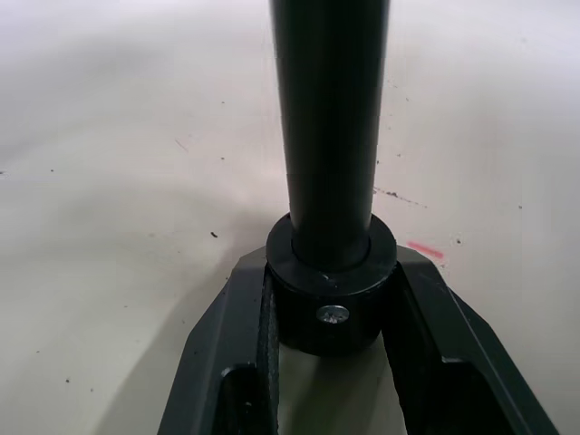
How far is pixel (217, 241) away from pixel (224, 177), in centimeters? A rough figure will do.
Best guess: 3 cm.
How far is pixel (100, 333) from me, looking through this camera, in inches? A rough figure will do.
Looks like 4 in.
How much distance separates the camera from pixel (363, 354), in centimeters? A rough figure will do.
Estimated at 9 cm.
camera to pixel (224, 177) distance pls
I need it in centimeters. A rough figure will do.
Pixel (224, 177) sits about 13 cm away.
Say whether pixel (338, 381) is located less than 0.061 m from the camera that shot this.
No.
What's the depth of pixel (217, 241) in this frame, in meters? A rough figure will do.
0.11 m.
